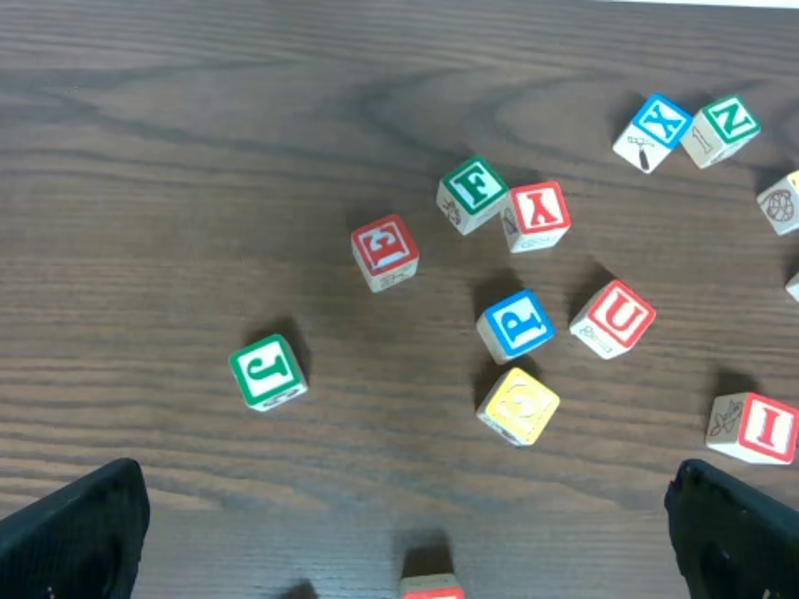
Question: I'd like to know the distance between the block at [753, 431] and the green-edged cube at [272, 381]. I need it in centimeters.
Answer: It's about 25.5 centimeters.

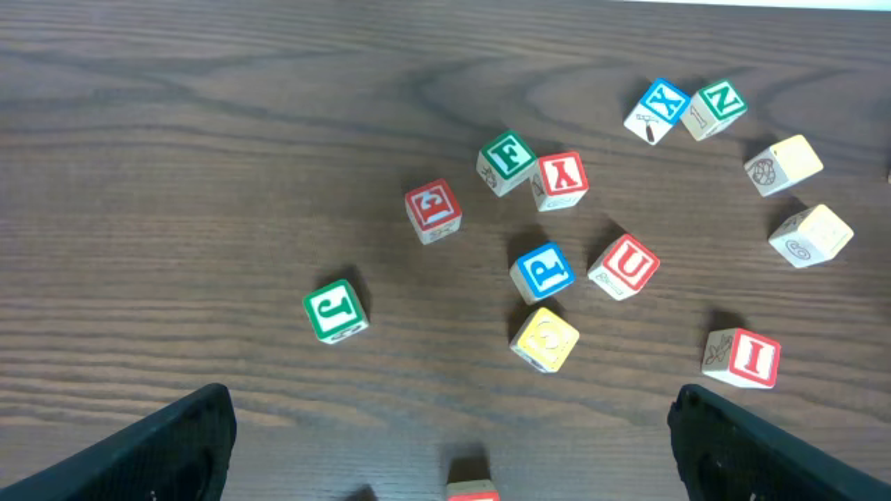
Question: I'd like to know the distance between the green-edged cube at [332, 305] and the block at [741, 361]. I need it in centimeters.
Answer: It's about 26.1 centimeters.

